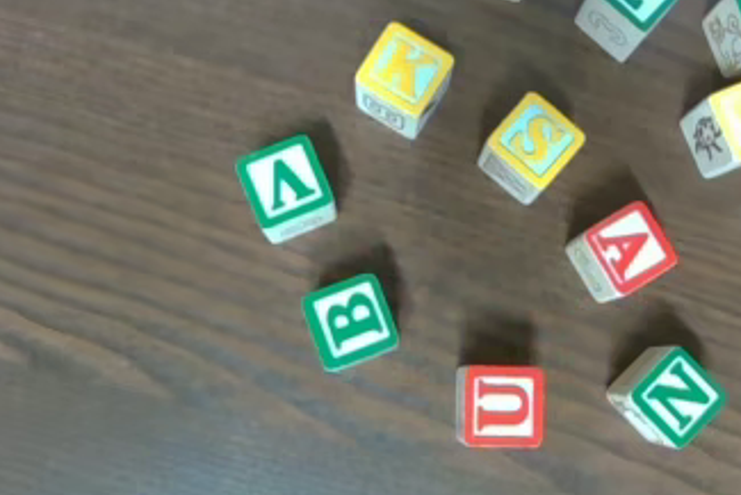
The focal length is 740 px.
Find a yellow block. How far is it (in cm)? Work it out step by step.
Location: (536, 138)
Opposite edges: (510, 117), (564, 165)
Span in pixels = sqrt((564 - 510)**2 + (165 - 117)**2) = 72 px
Physical span ~ 2.9 cm
Distance = focal length * physical span / span in pixels = 740 * 2.9 / 72 = 29.8 cm
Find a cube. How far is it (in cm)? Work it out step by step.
Location: (406, 69)
Opposite edges: (379, 118), (427, 41)
Span in pixels = sqrt((427 - 379)**2 + (118 - 41)**2) = 91 px
Physical span ~ 3.6 cm
Distance = focal length * physical span / span in pixels = 740 * 3.6 / 91 = 29.3 cm
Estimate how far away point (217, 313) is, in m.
0.307
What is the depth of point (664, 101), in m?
0.335
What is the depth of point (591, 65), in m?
0.334
